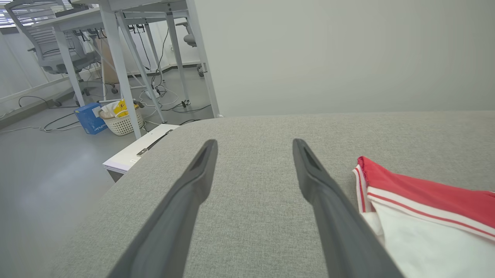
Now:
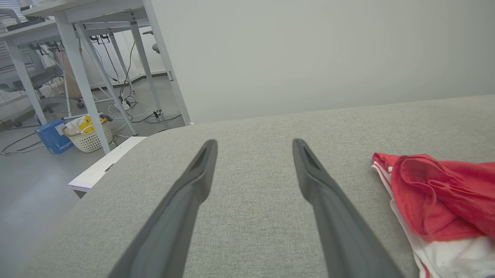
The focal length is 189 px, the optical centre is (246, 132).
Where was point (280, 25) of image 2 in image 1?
[322, 19]
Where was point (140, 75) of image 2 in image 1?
[171, 65]
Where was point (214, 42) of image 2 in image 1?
[251, 35]
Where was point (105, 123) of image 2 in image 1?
[137, 109]
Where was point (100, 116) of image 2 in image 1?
[134, 101]
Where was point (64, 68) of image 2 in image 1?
[102, 54]
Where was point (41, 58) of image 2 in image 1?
[83, 44]
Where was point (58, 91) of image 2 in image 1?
[95, 76]
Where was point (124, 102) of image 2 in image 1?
[155, 90]
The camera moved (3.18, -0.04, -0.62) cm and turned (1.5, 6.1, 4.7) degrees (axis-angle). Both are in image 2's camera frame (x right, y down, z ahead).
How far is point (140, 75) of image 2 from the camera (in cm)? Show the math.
Same point in image 1: (171, 65)
Lens distortion: small
With the camera's turn undone = (171, 65) rotated by (-1.5, -6.1, -4.7) degrees = (142, 75)
Disparity in x = 142 − 140 = 2 px, too small to triangulate
Estimated depth ≈ 283.4 cm
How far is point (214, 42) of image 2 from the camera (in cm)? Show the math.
Same point in image 1: (251, 35)
Lens distortion: small
With the camera's turn undone = (251, 35) rotated by (-1.5, -6.1, -4.7) degrees = (223, 41)
Disparity in x = 223 − 214 = 9 px, too small to triangulate
Estimated depth ≈ 60.7 cm
